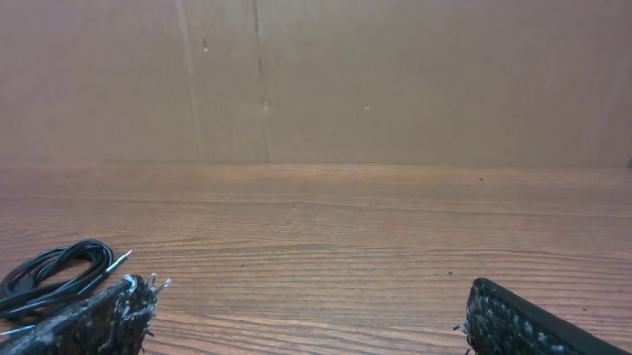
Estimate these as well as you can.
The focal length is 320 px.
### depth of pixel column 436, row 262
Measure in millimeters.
It's roughly 370 mm from the lens.

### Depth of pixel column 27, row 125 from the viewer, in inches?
27.0 in.

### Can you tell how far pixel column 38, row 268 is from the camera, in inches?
Somewhere near 14.3 in.

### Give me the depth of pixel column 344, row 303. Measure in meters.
That's 0.322 m.

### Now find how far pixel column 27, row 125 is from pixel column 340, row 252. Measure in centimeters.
My estimate is 74.3 cm.

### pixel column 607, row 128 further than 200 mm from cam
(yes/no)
Yes.

